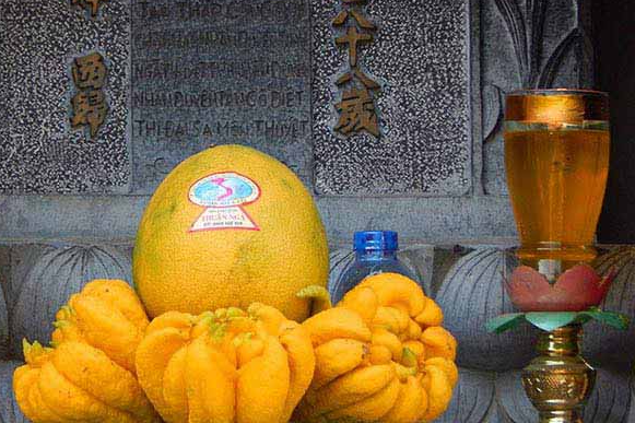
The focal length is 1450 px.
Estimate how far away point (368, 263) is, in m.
3.857
